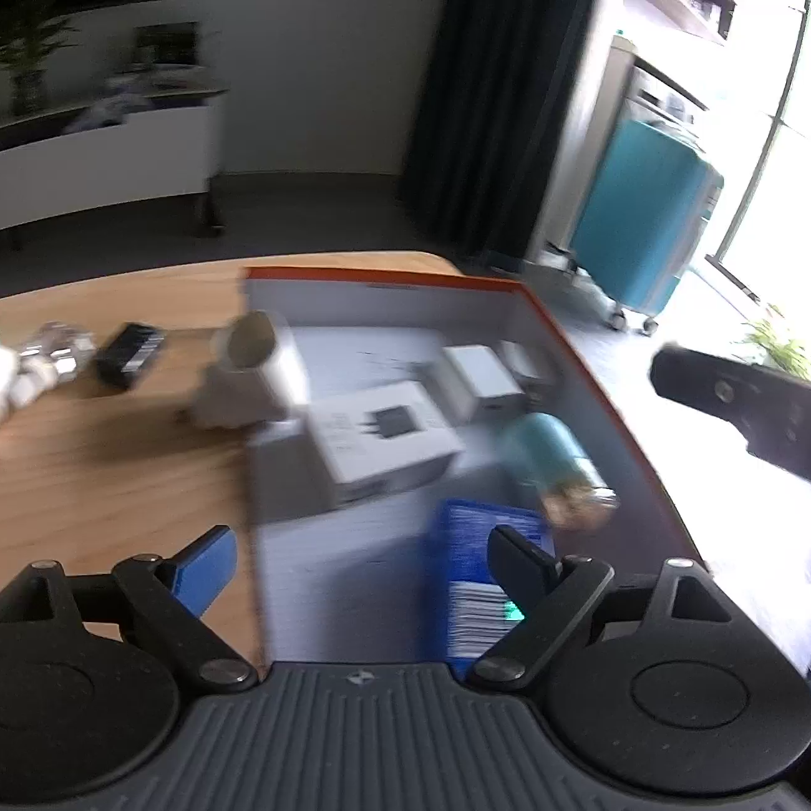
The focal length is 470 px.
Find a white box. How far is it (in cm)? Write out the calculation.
Location: (385, 430)
Opposite edges: (373, 389), (398, 491)
Size in the image = √((398 − 373)² + (491 − 389)²) = 105 px
Physical size ≈ 6.1 cm
Depth = focal length × physical size / size in the image = 470 × 6.1 / 105 = 27.3 cm
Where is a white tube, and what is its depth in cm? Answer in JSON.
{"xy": [257, 368], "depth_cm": 22.8}
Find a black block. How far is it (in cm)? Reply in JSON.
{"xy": [129, 352], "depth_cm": 27.6}
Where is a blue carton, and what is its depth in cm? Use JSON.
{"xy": [475, 549], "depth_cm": 20.8}
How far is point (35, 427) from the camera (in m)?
0.246
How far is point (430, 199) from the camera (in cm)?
133.1
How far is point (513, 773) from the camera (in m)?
0.040
